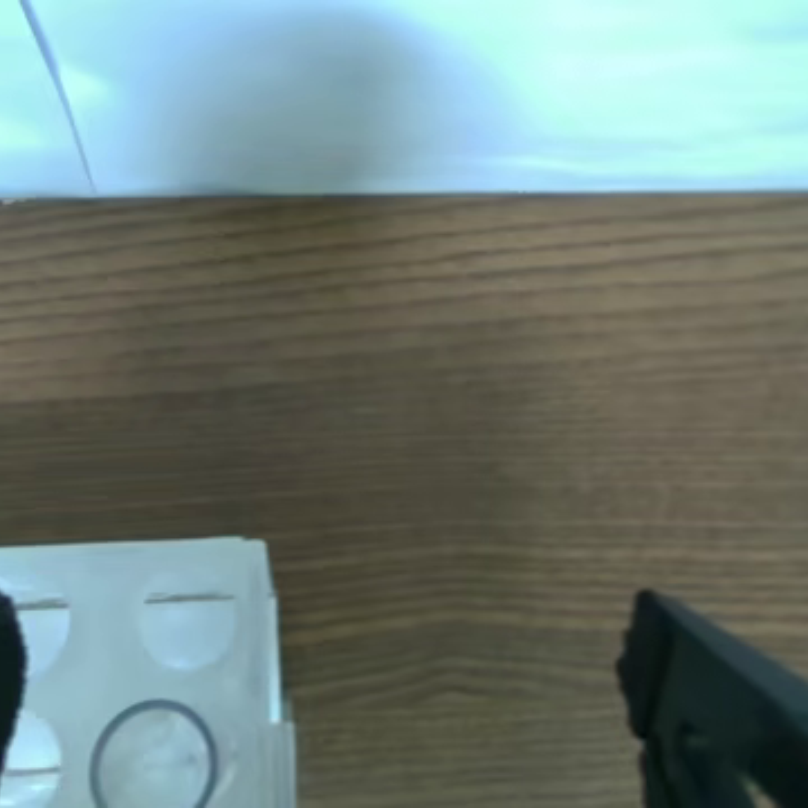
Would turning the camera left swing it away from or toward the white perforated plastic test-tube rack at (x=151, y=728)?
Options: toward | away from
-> toward
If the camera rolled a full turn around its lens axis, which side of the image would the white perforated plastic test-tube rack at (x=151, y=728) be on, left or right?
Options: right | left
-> left
